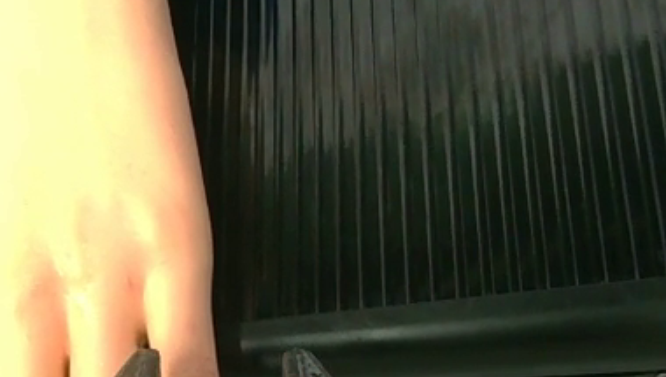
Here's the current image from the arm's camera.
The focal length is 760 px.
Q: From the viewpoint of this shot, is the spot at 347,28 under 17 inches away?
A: yep
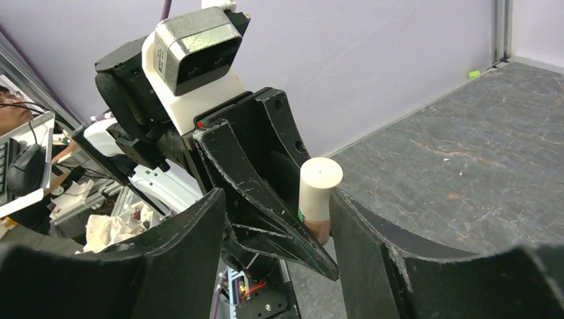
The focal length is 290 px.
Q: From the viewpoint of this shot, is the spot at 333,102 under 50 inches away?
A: yep
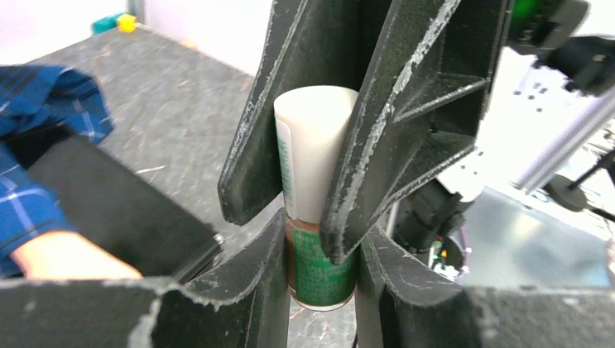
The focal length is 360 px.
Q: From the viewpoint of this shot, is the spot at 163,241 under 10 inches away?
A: nope
